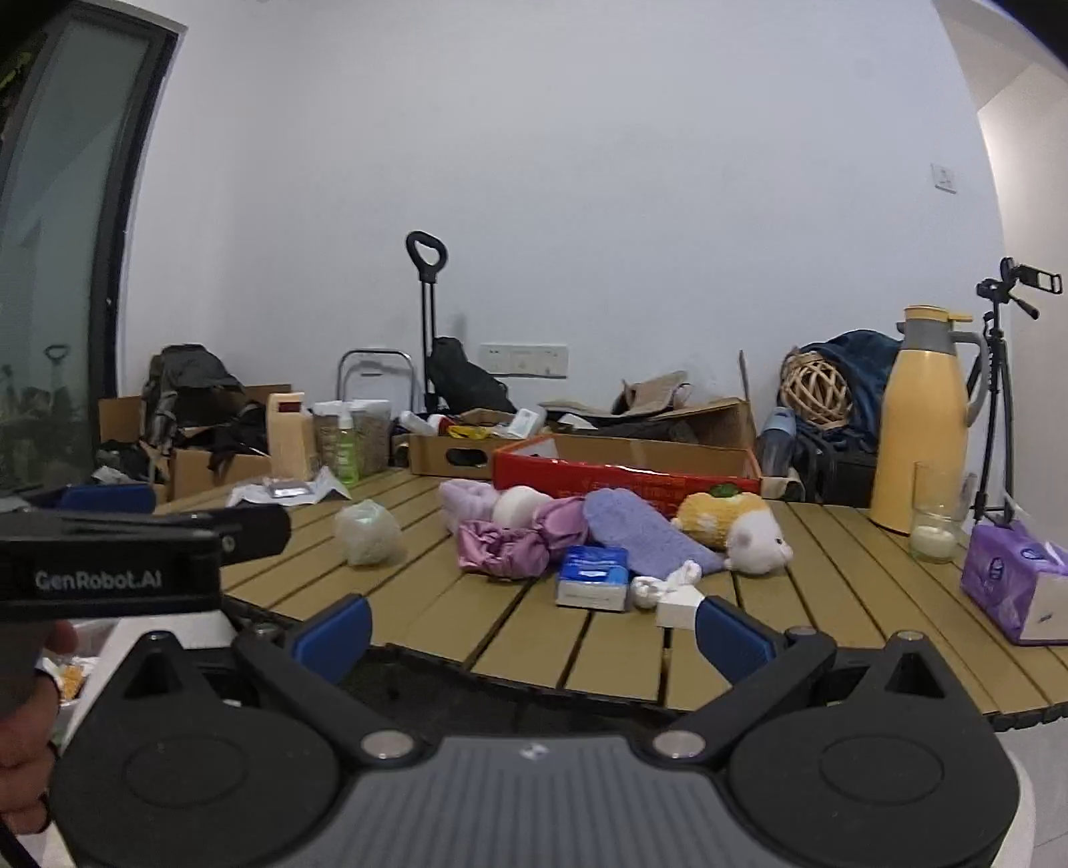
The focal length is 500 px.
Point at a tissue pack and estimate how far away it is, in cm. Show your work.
Pixel: (593, 577)
Edges: (557, 574), (629, 581)
Apparent span = √((629 − 557)² + (581 − 574)²) = 72 px
Physical span ≈ 5.6 cm
Distance = focal length × physical span ÷ apparent span = 500 × 5.6 ÷ 72 = 38.9 cm
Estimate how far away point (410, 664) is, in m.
0.296
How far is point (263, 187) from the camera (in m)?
1.457
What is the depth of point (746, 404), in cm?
91.0
